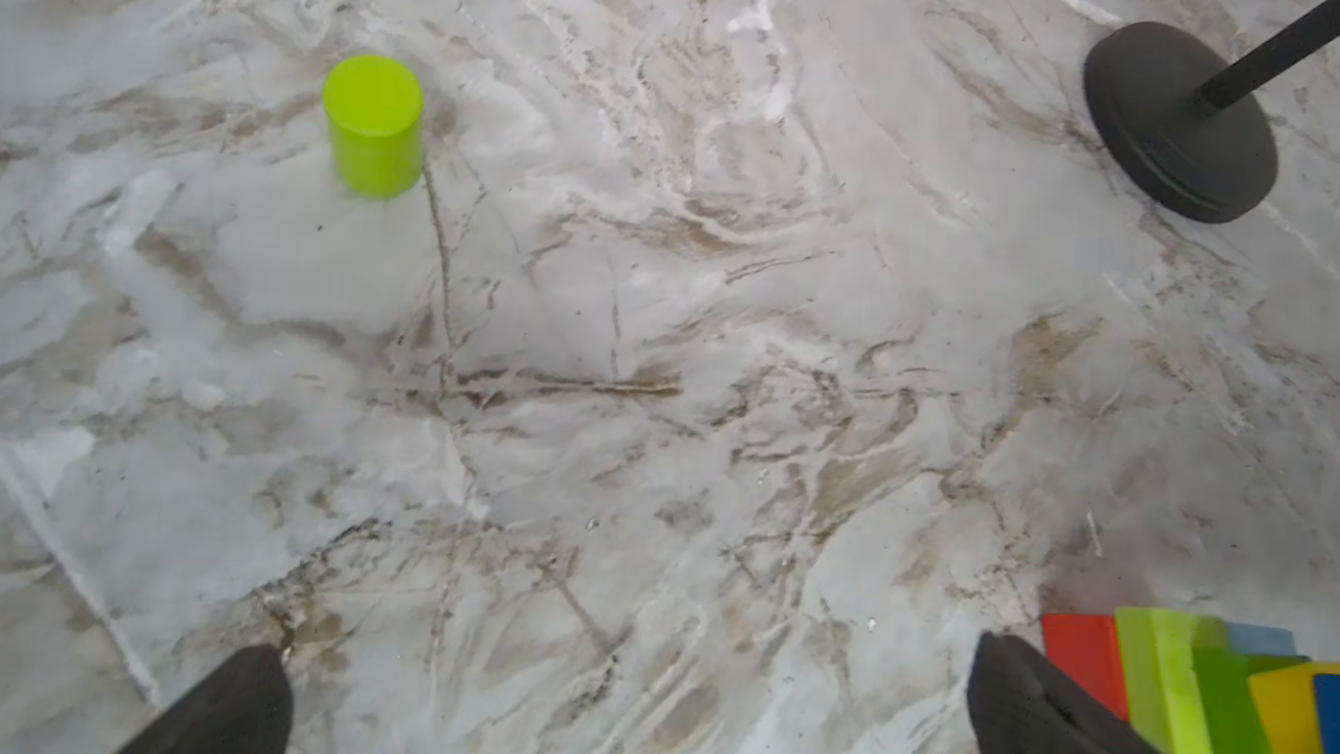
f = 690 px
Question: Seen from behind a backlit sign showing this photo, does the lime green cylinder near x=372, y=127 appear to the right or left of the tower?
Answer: Right

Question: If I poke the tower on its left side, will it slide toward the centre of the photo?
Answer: No

